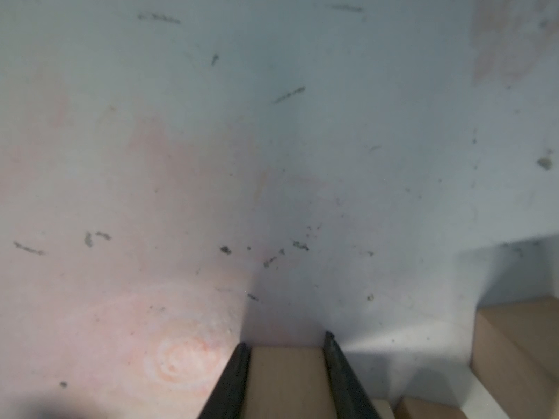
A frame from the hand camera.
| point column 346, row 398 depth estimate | 6.4 centimetres |
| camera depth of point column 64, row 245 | 8.2 centimetres |
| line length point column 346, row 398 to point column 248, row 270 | 4.6 centimetres |
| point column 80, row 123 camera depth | 7.2 centimetres |
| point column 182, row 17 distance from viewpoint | 6.5 centimetres |
